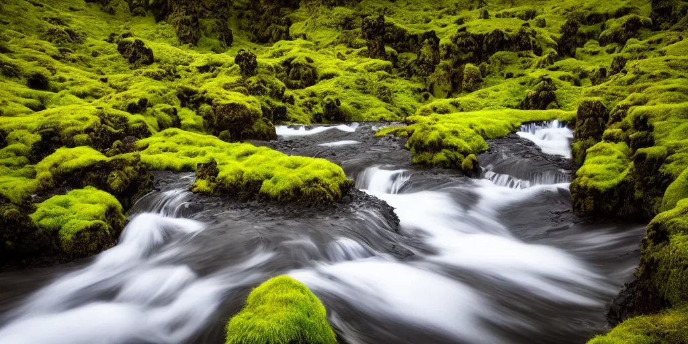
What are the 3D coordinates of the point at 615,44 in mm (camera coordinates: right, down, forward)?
(34261, -16135, 47875)

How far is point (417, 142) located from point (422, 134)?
496 mm

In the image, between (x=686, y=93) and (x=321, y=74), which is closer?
(x=686, y=93)

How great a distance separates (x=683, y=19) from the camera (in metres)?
40.2

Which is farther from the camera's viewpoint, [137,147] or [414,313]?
[137,147]

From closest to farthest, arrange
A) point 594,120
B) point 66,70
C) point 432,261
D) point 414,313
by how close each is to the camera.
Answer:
1. point 414,313
2. point 432,261
3. point 594,120
4. point 66,70

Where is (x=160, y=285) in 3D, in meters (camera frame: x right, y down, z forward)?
(-3.80, 2.34, 7.85)

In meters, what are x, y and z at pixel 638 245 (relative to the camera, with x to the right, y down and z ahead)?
(7.53, 1.88, 9.70)

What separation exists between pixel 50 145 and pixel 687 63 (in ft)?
97.8

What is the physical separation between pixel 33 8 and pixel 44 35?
10704 millimetres

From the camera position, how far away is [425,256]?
389 inches

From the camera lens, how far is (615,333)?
13.9 ft

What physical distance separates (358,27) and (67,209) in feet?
214

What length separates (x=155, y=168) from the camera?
53.3 ft

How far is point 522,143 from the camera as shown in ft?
73.9

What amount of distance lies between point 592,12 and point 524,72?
2039cm

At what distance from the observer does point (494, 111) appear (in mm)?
30094

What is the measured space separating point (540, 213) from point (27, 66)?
35.2 m

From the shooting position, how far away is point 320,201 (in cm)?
1214

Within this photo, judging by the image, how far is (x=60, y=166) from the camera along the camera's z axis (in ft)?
43.7

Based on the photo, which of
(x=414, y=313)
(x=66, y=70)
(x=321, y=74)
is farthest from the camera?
(x=321, y=74)

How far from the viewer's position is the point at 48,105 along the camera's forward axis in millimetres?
23141

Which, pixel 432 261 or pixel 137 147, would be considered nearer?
pixel 432 261
